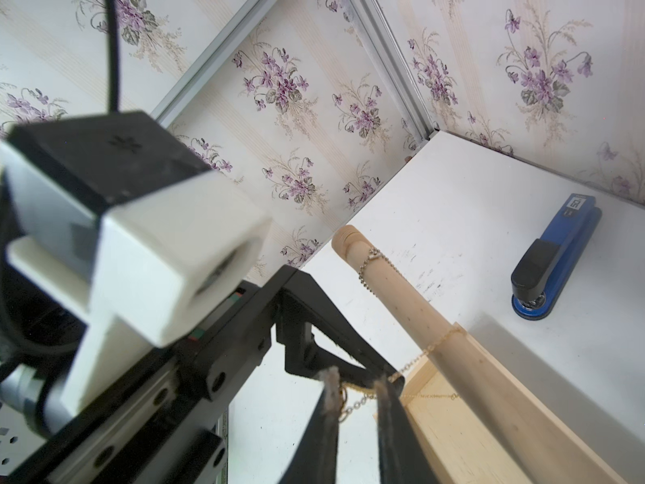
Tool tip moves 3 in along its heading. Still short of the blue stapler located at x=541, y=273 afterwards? yes
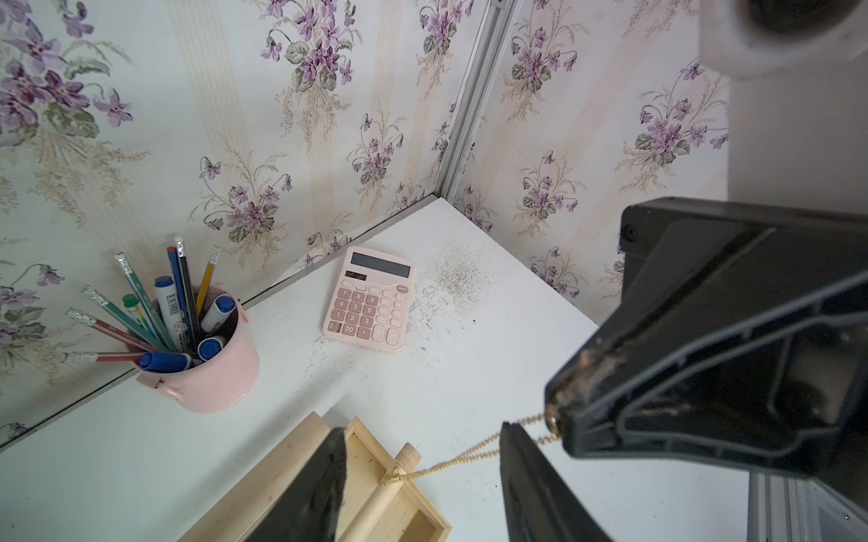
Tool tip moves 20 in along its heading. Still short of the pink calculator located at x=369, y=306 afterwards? no
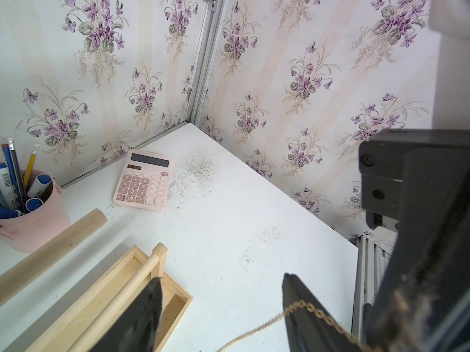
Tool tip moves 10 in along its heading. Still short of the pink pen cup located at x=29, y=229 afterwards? no
